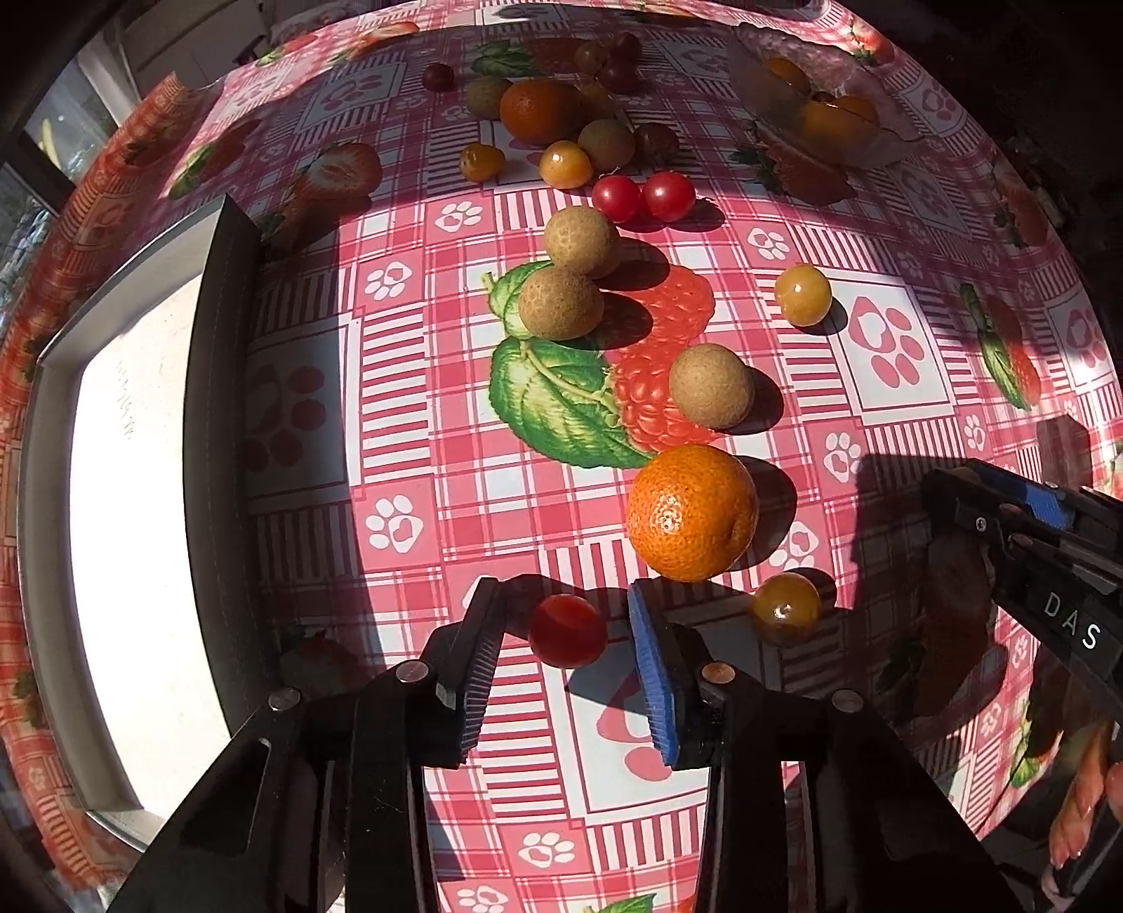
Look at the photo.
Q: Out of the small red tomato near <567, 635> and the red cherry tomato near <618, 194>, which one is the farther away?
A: Looks like the red cherry tomato.
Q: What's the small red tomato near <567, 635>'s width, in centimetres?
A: roughly 2.1 centimetres
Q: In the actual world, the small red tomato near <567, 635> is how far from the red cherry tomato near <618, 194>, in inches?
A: Close to 6.0 inches.
